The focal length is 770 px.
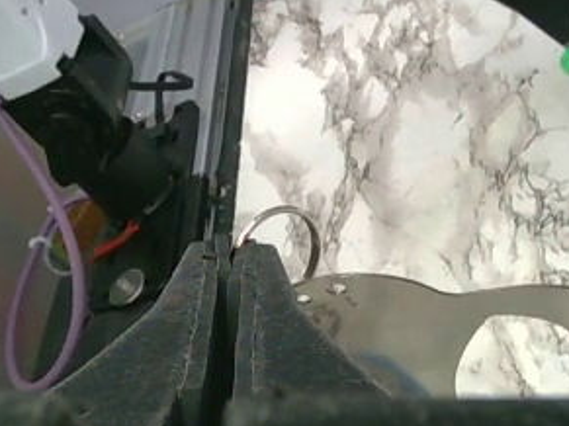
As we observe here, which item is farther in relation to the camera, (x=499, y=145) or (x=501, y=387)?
(x=499, y=145)

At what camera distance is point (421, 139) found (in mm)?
491

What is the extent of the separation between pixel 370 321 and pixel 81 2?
0.546m

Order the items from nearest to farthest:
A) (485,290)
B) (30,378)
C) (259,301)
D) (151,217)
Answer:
(259,301)
(485,290)
(30,378)
(151,217)

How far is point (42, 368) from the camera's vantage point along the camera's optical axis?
0.539 meters

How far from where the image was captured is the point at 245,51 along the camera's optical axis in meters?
0.680

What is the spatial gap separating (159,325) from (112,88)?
1.424 feet

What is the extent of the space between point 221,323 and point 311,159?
43.6 centimetres

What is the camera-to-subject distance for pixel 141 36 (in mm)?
795

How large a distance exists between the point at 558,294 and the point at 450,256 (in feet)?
0.211

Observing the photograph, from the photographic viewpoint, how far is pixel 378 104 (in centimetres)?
53.5

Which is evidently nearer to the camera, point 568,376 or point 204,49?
point 568,376

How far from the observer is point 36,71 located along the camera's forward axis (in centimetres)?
46.8

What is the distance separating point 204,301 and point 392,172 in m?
0.388

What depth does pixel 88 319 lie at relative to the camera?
54.7cm

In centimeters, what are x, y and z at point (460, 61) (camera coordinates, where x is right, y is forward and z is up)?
(12.0, 51.8, 10.4)

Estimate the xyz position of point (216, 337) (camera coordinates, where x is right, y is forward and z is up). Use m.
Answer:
(-0.009, 0.098, -0.015)

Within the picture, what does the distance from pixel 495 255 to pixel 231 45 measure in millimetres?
373

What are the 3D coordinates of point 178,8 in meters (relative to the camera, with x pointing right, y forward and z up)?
(-0.111, 0.790, 0.215)

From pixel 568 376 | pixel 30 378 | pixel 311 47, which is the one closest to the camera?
pixel 568 376

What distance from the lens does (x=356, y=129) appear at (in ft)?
1.741

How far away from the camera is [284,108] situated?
58.9 centimetres

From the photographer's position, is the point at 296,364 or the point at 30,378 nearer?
the point at 296,364
